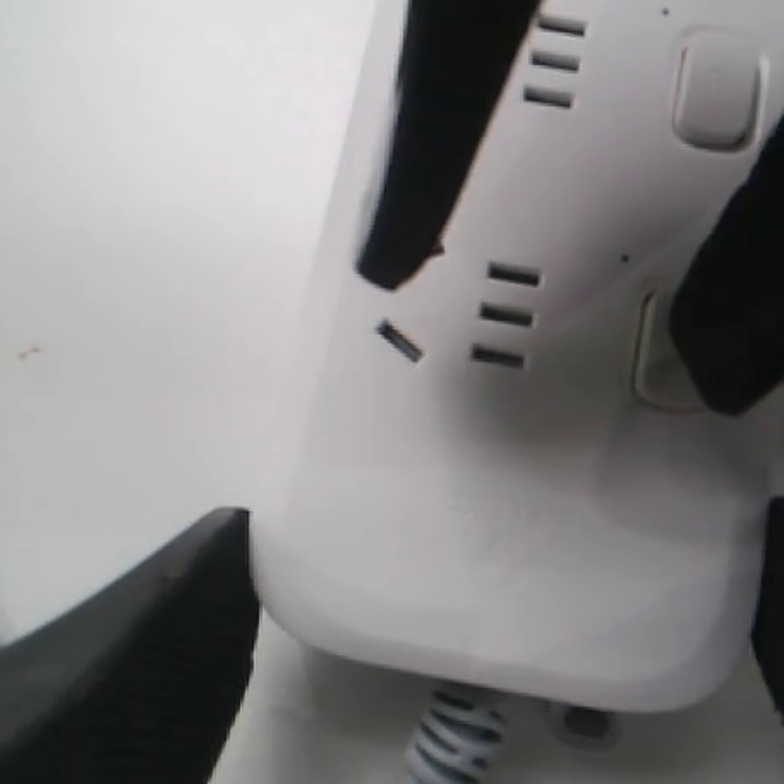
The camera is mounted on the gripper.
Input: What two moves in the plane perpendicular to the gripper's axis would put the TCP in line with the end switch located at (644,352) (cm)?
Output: 1.8 centimetres right, then 3.4 centimetres up
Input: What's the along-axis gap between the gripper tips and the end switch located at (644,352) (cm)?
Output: 0.8 centimetres
